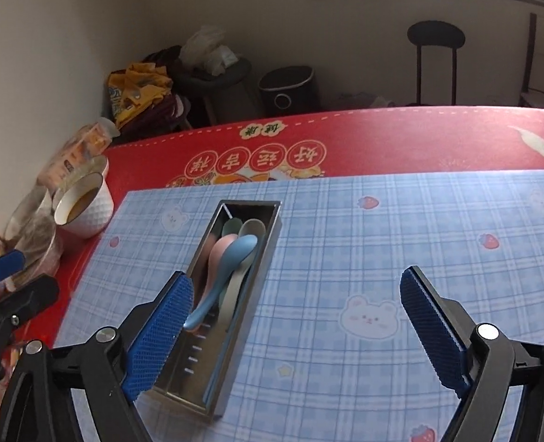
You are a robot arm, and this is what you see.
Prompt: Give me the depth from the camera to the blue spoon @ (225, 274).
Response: About 13.6 inches from the camera.

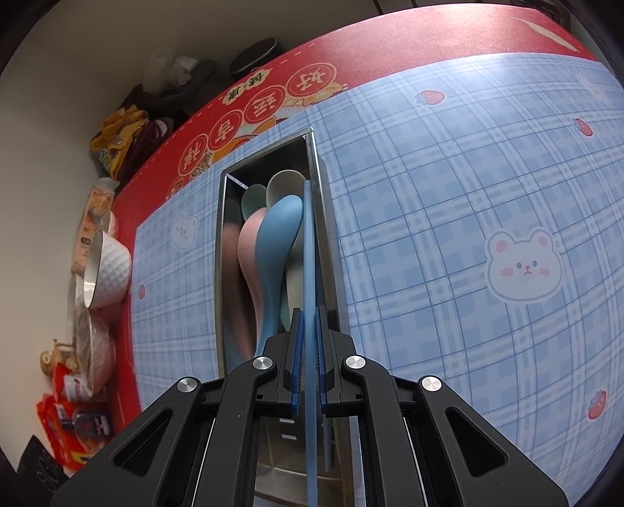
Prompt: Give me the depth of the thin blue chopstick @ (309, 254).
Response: About 5.5 inches from the camera.

